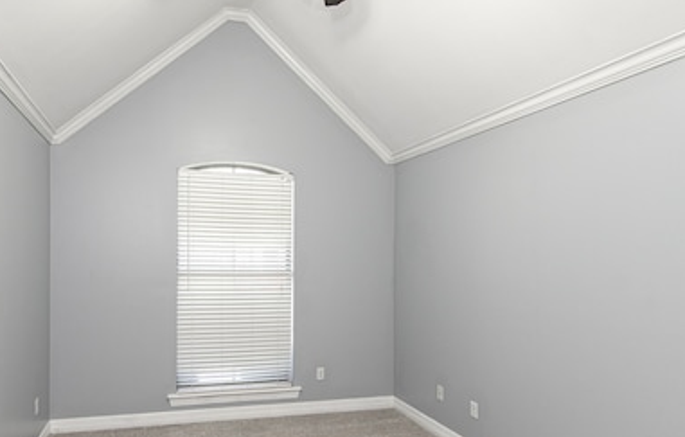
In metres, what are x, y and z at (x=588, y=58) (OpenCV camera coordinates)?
(1.18, -0.78, 2.62)

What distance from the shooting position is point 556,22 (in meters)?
2.55

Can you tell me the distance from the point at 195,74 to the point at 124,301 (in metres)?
1.97

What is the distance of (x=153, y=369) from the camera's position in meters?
3.48

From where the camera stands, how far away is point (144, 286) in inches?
138

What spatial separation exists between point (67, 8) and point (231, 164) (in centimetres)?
189

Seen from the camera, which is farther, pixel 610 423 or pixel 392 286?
pixel 392 286

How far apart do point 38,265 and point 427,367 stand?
10.2 ft

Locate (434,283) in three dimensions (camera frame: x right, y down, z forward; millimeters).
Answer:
(694, 539, 3844)

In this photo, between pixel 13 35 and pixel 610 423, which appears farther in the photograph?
pixel 610 423

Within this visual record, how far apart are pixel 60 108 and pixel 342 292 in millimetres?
2713

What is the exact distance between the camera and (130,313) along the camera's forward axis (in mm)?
3445

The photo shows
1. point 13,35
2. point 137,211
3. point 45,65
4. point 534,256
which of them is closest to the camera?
point 13,35

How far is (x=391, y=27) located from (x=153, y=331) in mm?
2847

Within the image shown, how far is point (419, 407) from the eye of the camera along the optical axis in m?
3.91

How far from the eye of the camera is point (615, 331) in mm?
2495

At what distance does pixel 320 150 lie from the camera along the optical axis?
13.8 feet

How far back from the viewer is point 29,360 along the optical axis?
2629 millimetres

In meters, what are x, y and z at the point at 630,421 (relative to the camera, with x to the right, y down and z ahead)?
(1.33, 0.98, 2.39)

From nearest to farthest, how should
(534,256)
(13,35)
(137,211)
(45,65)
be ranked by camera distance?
(13,35) < (45,65) < (534,256) < (137,211)

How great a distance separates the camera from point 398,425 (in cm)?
381

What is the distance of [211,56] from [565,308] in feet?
10.4
